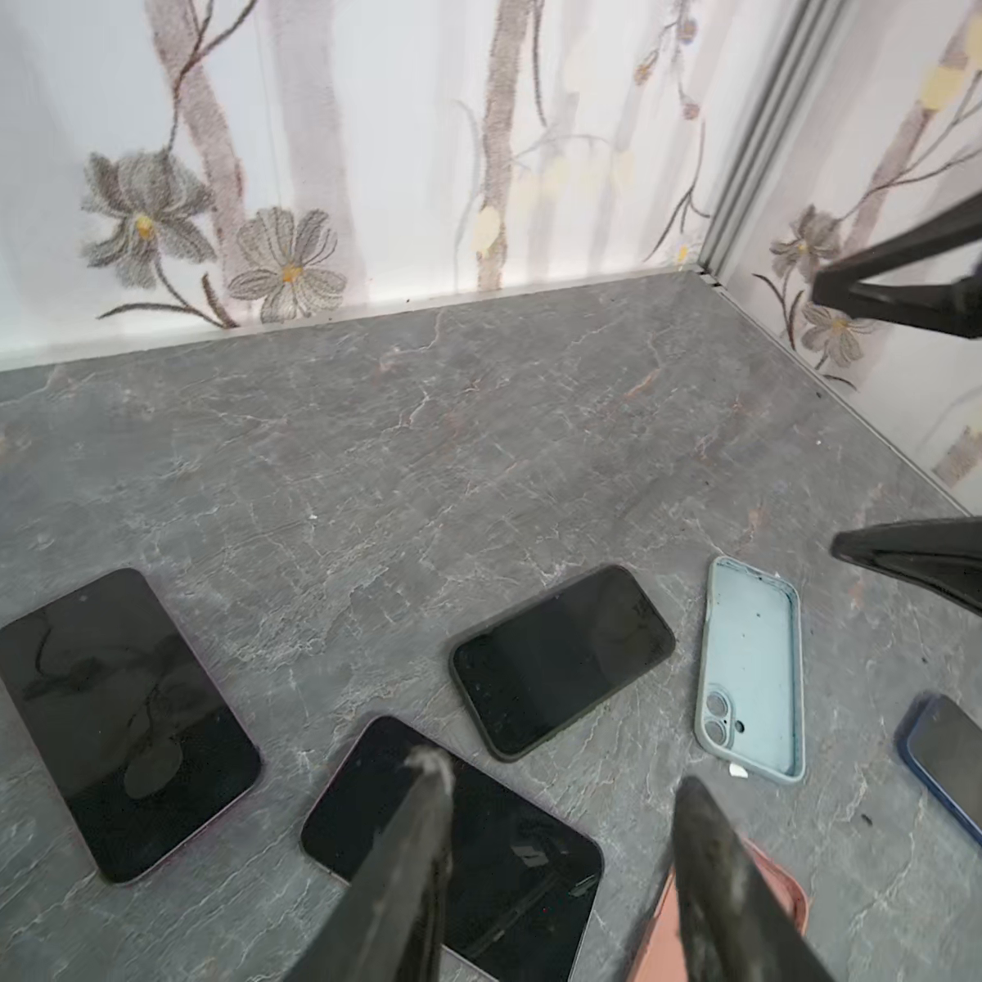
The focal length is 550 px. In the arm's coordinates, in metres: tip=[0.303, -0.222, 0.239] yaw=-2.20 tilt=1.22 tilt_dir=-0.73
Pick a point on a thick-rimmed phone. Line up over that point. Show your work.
Thick-rimmed phone: pixel (560, 658)
Going straight down, the gripper lands at: (433, 946)
Gap right in the picture ≈ 0.062 m
Gap up in the picture ≈ 0.141 m
Picture right, in the arm's axes = (cos(yaw), sin(yaw)) = (cos(-2.20), sin(-2.20)) = (-0.589, -0.808)
Picture up, in the arm's axes = (-sin(yaw), cos(yaw)) = (0.808, -0.589)
Move = gap right × picture right + gap up × picture up = 0.062 × (-0.589, -0.808) + 0.141 × (0.808, -0.589) = (0.077, -0.133) m
Target = tip + move = (0.303, -0.222) + (0.077, -0.133) = (0.380, -0.355) m
Length of the move = √(0.077² + (-0.133)²) = 0.154 m
Lined up already (within 0.02 m)? 0.154 ≥ 0.02, so no
